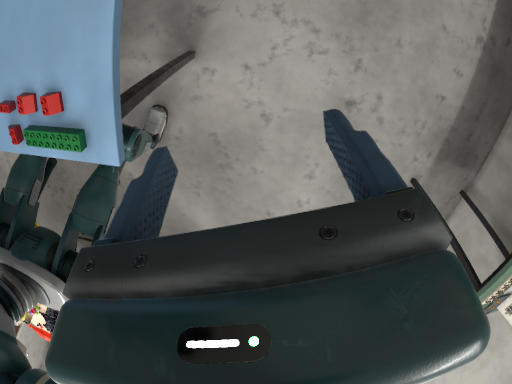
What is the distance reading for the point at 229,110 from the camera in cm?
110.1

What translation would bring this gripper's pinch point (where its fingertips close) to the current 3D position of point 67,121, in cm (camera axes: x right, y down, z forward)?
(-29.0, -8.1, 17.6)

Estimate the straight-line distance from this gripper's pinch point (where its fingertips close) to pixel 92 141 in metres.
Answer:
0.326

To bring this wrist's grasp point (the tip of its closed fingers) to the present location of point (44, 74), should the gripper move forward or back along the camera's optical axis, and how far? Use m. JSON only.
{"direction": "forward", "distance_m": 0.124}

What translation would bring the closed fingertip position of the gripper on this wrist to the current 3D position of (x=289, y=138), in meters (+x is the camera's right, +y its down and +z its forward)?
(0.161, -0.219, 1.038)

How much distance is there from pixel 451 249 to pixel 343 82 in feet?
4.613

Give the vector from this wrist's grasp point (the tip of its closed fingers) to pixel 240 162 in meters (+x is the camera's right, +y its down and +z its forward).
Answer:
(-0.070, -0.115, 1.119)

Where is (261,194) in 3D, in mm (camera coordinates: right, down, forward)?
(29, 13, 1394)

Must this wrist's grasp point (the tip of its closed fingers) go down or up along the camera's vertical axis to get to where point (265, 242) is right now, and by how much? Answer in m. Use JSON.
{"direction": "down", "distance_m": 0.042}

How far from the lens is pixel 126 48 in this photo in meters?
0.899

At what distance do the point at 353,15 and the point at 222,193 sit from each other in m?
1.071

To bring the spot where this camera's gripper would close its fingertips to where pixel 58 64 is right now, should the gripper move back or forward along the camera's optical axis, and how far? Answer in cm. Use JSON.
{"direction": "forward", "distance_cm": 11.9}

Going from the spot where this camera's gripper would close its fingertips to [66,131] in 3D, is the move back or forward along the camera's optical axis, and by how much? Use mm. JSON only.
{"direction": "forward", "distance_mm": 173}

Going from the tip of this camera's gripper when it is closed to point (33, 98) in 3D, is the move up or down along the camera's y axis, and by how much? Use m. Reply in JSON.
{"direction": "up", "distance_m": 0.118}

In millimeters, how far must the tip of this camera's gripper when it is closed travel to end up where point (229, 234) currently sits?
92

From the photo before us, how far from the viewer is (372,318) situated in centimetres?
4.1

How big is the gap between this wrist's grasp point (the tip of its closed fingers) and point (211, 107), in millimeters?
1018

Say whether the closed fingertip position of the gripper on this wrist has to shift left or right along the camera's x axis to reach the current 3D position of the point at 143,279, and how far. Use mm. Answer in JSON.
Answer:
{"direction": "left", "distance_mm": 23}

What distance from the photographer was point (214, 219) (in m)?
1.509

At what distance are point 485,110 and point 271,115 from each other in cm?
124.0
